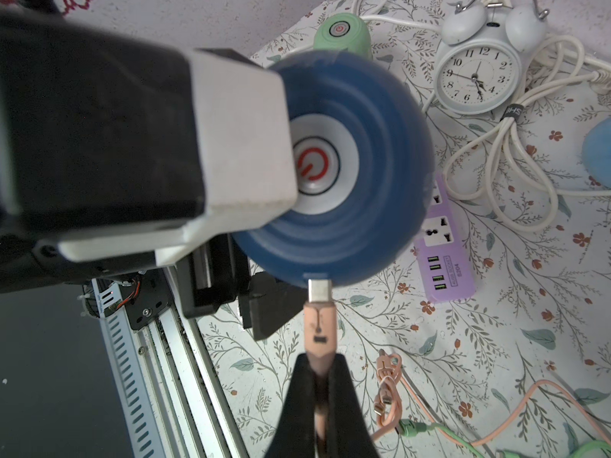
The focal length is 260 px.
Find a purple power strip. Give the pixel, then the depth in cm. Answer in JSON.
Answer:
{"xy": [445, 245], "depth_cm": 30.4}

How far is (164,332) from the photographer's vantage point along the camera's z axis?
406 mm

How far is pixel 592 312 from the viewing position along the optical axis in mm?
270

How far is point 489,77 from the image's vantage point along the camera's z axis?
322 millimetres

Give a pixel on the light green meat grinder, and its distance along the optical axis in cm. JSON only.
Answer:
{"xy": [340, 33], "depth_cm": 34.6}

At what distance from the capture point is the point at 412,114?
7.3 centimetres

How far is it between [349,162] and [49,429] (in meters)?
0.576

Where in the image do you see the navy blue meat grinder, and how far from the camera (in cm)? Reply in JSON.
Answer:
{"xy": [358, 166], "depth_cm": 7.6}

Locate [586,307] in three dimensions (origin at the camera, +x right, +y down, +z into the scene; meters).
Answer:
(0.320, 0.084, 0.272)

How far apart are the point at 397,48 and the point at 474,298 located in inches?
16.54

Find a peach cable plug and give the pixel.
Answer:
(319, 320)

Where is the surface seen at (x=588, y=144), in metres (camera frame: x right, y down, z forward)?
(0.348, -0.097, 0.290)

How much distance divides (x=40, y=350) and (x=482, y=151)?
2.468 ft

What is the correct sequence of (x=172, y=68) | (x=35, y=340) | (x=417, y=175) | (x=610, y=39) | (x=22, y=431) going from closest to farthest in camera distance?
(x=172, y=68)
(x=417, y=175)
(x=610, y=39)
(x=22, y=431)
(x=35, y=340)

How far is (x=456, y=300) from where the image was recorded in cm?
31.0

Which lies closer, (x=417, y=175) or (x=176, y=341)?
(x=417, y=175)

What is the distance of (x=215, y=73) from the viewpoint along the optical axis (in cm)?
5.1

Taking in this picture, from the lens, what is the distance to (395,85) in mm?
75

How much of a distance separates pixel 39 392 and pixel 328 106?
601 millimetres

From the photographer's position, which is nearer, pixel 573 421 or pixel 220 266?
pixel 220 266

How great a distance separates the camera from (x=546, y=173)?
1.068 ft
